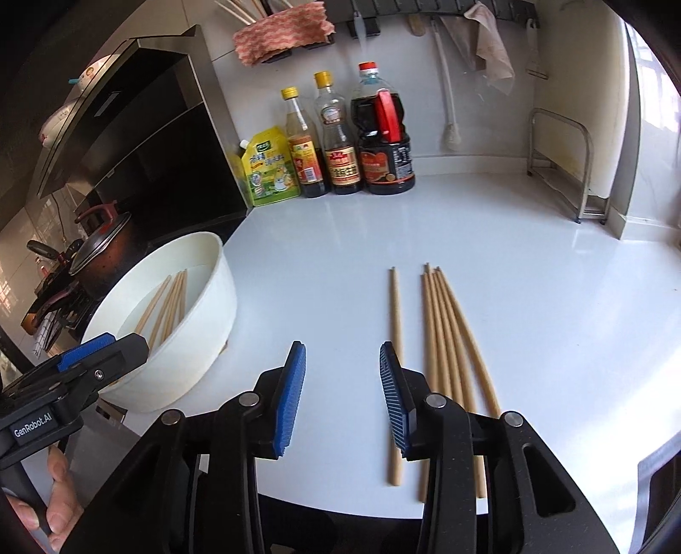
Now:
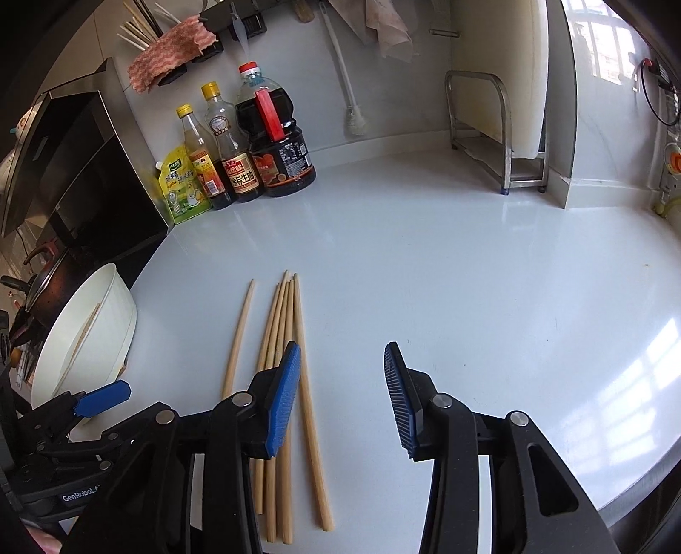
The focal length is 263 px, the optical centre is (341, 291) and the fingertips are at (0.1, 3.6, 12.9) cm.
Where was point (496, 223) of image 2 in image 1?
[566, 247]
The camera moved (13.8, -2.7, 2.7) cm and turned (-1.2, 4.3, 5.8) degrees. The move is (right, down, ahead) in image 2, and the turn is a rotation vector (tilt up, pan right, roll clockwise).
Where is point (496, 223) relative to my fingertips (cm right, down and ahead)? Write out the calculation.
Match in image 1: (566, 247)
Lens distortion: too large to triangulate
Depth: about 26.1 cm
Right of the camera: about 18.1 cm
Down from the camera: about -7.9 cm
Offset = (right, down, depth) - fingertips = (18.1, -7.9, 26.1) - (0.1, 3.6, 12.9) = (18.0, -11.5, 13.2) cm
Between the fingers? no
